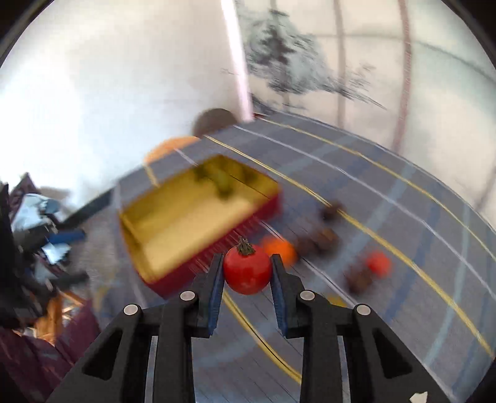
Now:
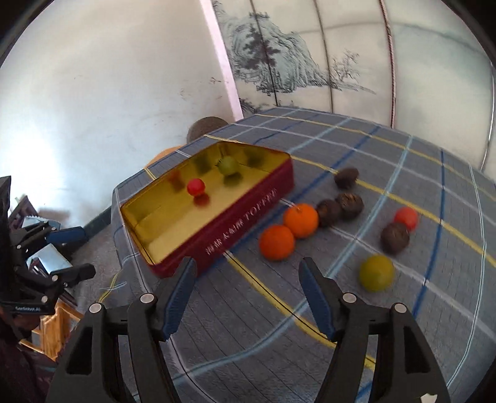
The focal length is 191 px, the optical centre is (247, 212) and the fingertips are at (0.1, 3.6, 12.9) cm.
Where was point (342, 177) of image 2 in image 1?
[327, 209]
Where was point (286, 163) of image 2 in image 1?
[275, 191]
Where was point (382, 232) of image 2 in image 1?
[348, 272]
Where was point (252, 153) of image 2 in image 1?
[248, 171]
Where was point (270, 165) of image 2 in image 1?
[262, 186]
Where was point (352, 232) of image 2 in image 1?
[321, 267]
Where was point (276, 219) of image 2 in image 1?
[257, 245]
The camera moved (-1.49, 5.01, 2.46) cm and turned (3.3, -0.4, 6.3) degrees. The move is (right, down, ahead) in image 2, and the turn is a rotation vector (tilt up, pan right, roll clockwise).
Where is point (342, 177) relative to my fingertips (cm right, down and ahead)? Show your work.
Match in image 1: (327, 209)
Lens distortion: too large to triangulate
Depth by eye ~ 24.5 cm
Right of the camera ~ 13.6 cm
Down from the camera ~ -5.0 cm
Offset = (right, down, depth) - fingertips = (13.6, -5.0, 24.5) - (0.1, 3.6, 12.9) = (13.5, -8.6, 11.6) cm
Would closing now pinch that exact spot? no
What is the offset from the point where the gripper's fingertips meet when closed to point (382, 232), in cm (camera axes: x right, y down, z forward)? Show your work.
Match in image 1: (348, 272)
Lens distortion: too large to triangulate
Depth by eye ~ 17.4 cm
Right of the camera ~ 15.1 cm
Down from the camera ~ 2.2 cm
Offset = (right, down, depth) - fingertips = (15.1, 2.2, 17.4) - (0.1, 3.6, 12.9) = (15.0, -1.4, 4.5) cm
Would closing now pinch that exact spot? no
